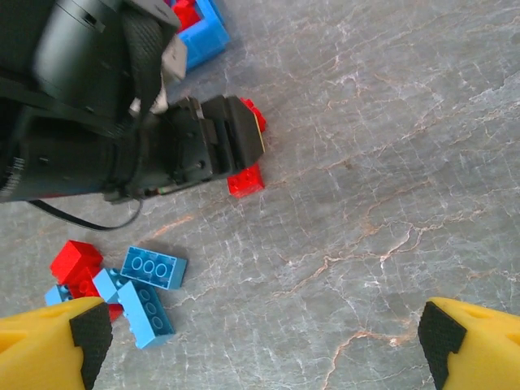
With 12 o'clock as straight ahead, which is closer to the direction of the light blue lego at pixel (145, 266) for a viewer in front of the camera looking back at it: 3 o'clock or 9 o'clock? 3 o'clock
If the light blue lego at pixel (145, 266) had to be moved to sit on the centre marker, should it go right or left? right
